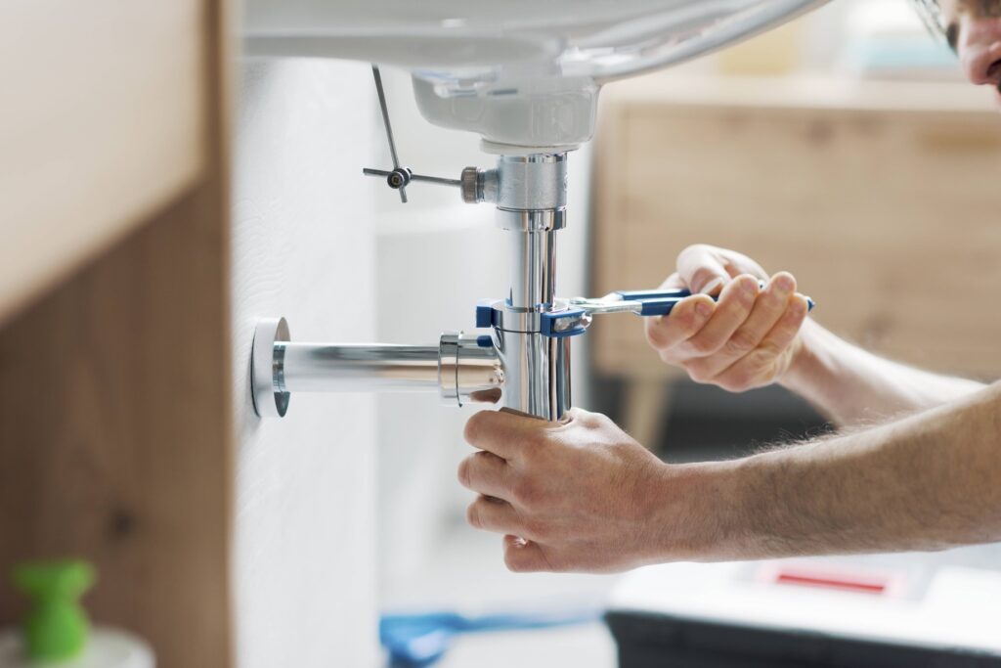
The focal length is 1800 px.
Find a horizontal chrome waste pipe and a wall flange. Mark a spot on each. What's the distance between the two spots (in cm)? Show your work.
Horizontal chrome waste pipe: pixel (370, 369), depth ≈ 120.5 cm
Wall flange: pixel (268, 368), depth ≈ 121.2 cm
Difference in the image plane ≈ 6.9 cm
Depth difference = 121.2 - 120.5 = 0.7 cm
Distance = √(difference in the image plane² + depth difference²) = √(6.9² + 0.7²) = 6.9 cm
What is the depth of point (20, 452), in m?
0.937
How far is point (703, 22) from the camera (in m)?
1.087
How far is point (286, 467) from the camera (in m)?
1.288
